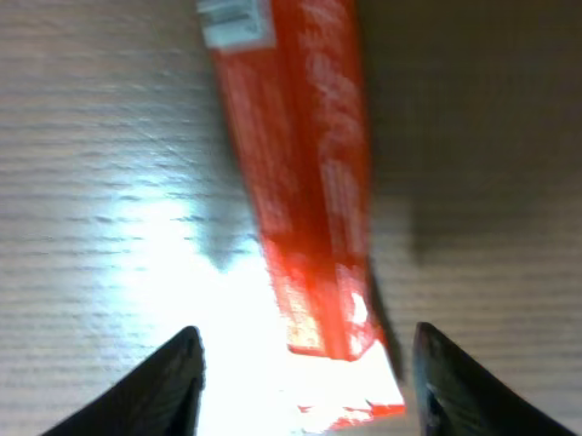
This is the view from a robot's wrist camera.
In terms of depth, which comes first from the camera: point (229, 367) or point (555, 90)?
point (555, 90)

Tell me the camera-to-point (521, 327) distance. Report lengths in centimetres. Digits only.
12.5

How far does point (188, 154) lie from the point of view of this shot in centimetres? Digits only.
10.0

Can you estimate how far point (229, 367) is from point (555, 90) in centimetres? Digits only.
12.2

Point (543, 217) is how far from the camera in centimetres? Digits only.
11.0

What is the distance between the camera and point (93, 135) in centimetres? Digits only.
9.8

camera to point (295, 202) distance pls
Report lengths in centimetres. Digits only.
9.4

